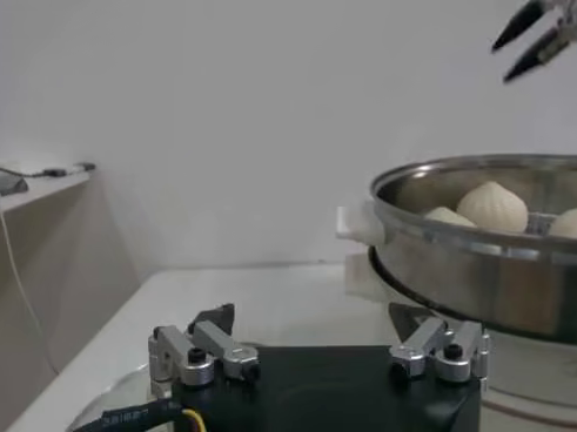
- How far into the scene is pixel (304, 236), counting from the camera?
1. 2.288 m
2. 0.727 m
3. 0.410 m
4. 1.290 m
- 2.
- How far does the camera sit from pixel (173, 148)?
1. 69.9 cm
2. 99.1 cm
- 1.
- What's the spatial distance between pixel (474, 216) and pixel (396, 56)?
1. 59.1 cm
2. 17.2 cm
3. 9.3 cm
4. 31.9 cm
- 4.
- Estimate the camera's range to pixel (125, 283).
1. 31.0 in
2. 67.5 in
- 1.
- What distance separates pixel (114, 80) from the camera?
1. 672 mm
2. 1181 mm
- 1.
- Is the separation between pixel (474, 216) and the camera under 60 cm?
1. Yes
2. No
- 1.
